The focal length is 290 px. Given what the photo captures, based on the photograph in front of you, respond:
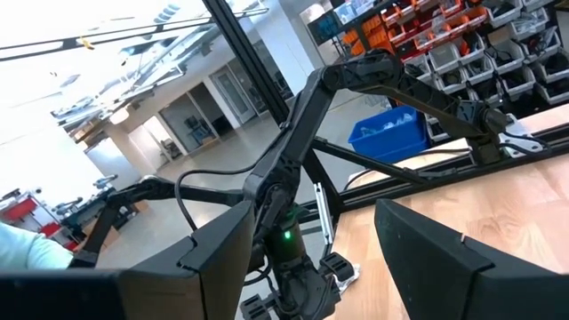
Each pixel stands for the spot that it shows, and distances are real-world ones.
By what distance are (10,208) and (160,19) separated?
3407 mm

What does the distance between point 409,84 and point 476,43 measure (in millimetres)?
1808

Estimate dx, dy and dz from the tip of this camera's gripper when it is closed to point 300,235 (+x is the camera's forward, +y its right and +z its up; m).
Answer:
(0.307, 0.011, -0.089)

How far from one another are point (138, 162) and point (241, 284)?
600.4 cm

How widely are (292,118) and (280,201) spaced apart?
13.0 centimetres

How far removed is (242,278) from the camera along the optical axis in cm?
8.8

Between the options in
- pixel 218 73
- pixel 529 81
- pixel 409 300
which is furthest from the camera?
pixel 218 73

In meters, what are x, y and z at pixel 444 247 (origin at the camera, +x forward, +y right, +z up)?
(0.066, 0.037, -0.020)

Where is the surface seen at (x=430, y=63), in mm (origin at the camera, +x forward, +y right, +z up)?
(1971, 1012, 685)

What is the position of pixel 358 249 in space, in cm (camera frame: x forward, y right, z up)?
(60.9, 15.6, -18.7)

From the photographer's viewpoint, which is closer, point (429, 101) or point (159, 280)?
point (159, 280)

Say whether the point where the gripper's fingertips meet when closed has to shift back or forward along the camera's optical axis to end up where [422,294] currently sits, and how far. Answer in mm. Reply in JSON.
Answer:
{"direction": "back", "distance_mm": 34}

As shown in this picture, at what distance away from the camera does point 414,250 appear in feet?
0.254

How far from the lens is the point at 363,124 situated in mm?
2613

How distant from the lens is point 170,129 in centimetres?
549.1

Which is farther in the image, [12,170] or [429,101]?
[12,170]

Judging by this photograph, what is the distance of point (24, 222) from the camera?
4.035 m

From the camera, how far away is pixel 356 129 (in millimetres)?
2558

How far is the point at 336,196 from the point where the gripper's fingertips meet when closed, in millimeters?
660

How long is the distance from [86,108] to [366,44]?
478.6 cm

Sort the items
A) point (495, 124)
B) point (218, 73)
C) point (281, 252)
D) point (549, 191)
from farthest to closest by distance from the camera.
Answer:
point (218, 73) > point (495, 124) > point (549, 191) > point (281, 252)

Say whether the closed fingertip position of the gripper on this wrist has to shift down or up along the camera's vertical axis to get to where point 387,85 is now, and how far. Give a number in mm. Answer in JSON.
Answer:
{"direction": "up", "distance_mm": 144}

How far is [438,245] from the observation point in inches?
2.65

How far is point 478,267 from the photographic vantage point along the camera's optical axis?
57 millimetres

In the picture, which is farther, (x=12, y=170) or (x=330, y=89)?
(x=12, y=170)

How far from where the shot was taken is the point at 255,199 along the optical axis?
1.288 ft

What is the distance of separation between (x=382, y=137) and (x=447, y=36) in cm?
79.6
